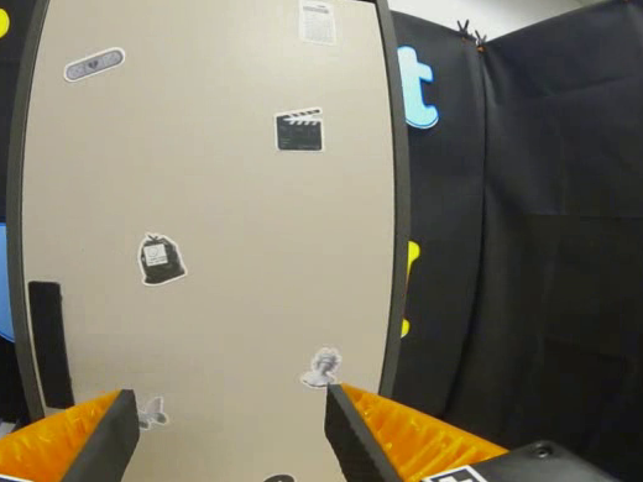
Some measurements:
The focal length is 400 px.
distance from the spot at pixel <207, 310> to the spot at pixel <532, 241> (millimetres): 902
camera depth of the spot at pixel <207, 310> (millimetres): 385
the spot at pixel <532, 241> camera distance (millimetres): 977
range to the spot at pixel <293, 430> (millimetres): 421
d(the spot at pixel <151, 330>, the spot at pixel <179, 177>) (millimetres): 179
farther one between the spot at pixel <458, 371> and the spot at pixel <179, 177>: spot at pixel <458, 371>
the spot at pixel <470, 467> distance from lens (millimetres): 92
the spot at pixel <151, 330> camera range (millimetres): 369
